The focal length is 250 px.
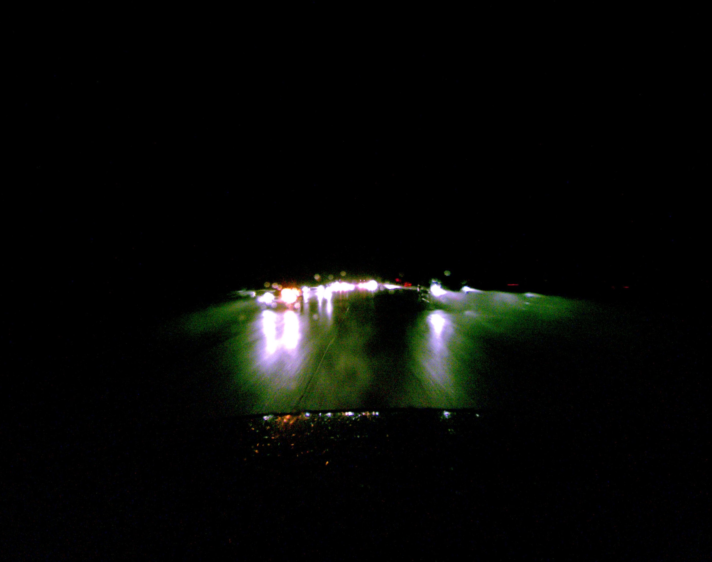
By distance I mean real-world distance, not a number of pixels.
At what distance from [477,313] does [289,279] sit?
6474 cm

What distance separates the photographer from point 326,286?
45635mm

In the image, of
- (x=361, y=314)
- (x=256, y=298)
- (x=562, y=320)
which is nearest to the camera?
(x=562, y=320)

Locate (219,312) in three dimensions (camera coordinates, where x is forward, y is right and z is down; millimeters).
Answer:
(15708, -8633, 1839)

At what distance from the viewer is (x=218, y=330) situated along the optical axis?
966cm

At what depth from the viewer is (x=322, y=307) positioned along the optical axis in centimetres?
1754

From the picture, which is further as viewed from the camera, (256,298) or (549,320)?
(256,298)

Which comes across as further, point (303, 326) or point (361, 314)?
point (361, 314)

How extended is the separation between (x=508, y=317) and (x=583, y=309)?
2443mm

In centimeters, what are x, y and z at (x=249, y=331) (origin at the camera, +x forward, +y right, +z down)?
(921, -396, 177)

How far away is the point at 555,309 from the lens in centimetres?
985

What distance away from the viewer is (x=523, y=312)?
11505 mm

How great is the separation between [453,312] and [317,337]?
7613 mm

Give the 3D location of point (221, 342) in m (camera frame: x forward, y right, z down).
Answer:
(7.49, -4.08, 1.76)

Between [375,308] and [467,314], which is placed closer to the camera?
[467,314]

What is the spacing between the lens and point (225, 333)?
30.1 feet

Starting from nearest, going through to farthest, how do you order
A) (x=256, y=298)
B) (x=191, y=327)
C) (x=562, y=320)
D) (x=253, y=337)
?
(x=253, y=337), (x=562, y=320), (x=191, y=327), (x=256, y=298)

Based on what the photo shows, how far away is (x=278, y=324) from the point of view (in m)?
10.7

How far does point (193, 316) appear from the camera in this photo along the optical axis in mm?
13980

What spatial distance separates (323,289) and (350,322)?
1404 inches

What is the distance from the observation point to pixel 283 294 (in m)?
18.0

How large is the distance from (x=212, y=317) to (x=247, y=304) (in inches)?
338

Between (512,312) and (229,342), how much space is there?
1228 cm
